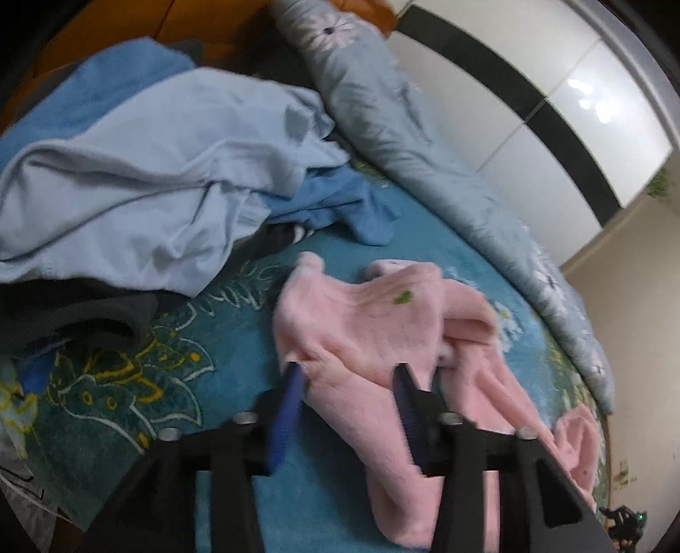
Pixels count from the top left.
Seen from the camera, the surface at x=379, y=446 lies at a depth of 5.5 inches.
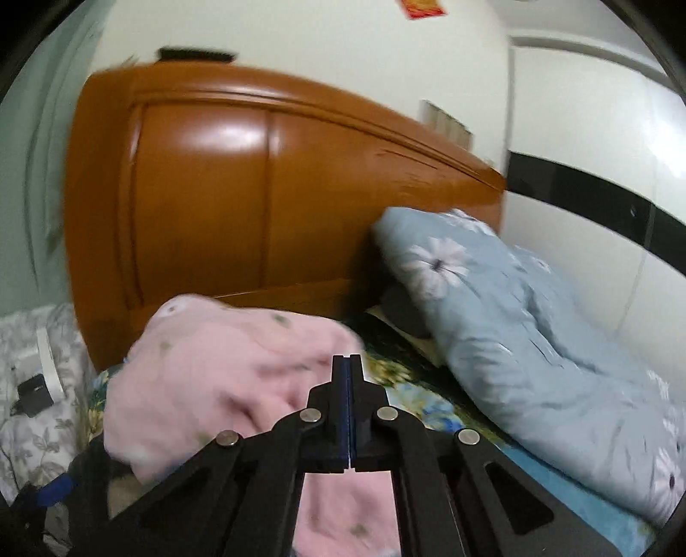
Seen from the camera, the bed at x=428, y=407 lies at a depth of 18.7 inches.
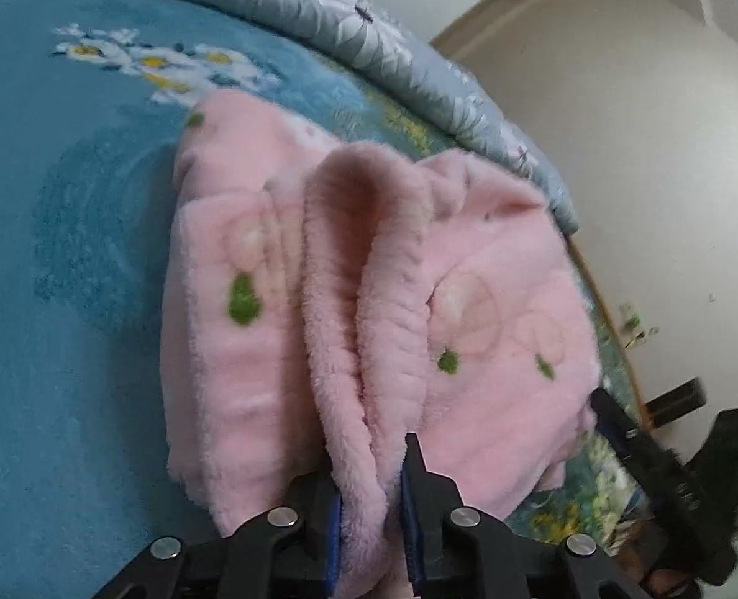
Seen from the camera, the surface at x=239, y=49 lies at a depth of 13.3 inches.
